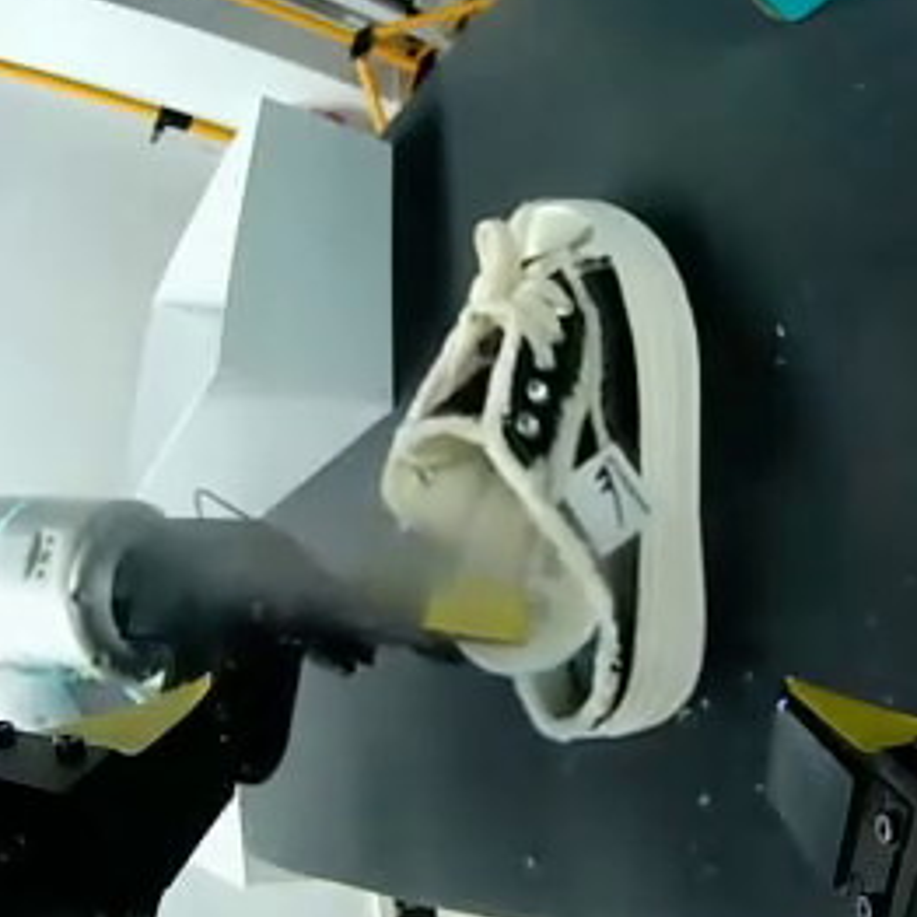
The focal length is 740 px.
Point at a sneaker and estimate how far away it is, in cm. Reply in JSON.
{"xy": [544, 463], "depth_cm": 28.8}
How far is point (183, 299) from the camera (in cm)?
81.9
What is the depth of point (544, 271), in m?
0.335
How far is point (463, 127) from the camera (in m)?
0.568
